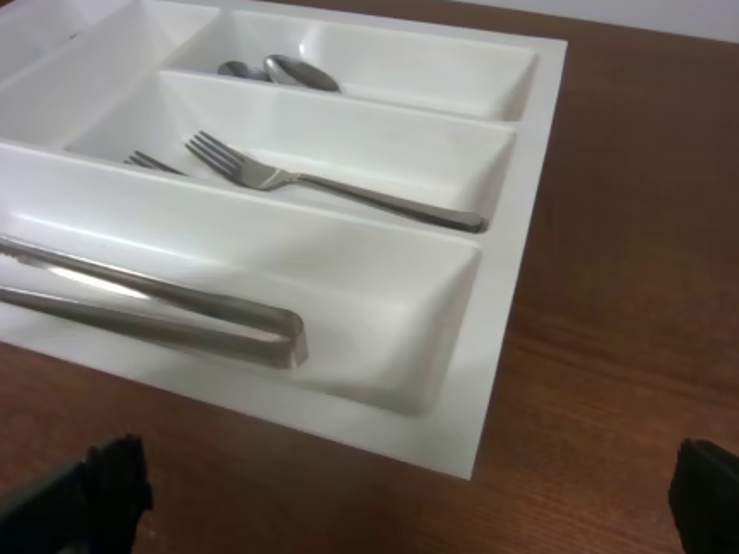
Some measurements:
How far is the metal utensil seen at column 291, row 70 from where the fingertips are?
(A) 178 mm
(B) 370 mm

(B) 370 mm

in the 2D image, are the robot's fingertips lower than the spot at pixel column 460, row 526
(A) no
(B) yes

(A) no

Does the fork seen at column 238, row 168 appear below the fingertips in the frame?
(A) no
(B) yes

(A) no

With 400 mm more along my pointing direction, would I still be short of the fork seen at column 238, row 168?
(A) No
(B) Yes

(A) No

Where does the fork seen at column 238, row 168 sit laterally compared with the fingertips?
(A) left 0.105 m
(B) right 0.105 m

(A) left 0.105 m

